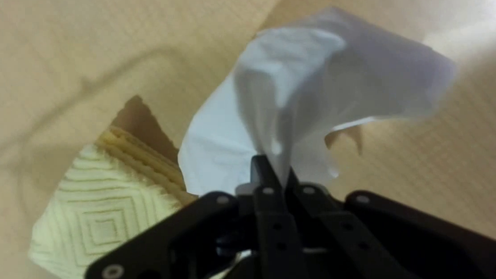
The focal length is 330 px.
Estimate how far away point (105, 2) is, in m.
0.31
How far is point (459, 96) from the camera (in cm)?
25.1
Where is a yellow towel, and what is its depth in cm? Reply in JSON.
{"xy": [120, 192], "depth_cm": 28.3}
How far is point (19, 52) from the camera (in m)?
0.34
